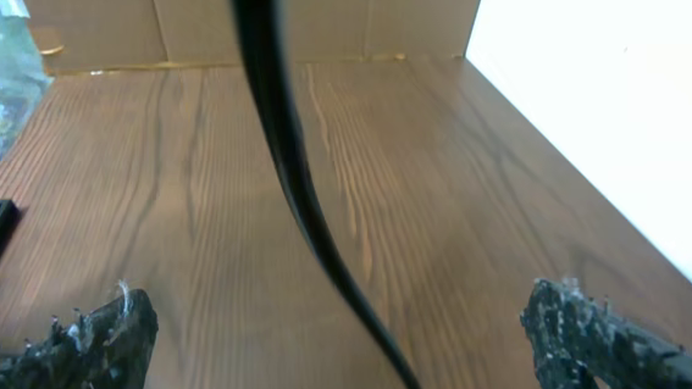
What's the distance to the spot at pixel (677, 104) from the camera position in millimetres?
around 441 millimetres
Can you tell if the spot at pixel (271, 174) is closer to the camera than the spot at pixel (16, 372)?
nope
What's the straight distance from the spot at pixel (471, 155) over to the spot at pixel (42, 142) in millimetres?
around 630 millimetres
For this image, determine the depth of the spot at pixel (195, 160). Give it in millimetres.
around 544 millimetres
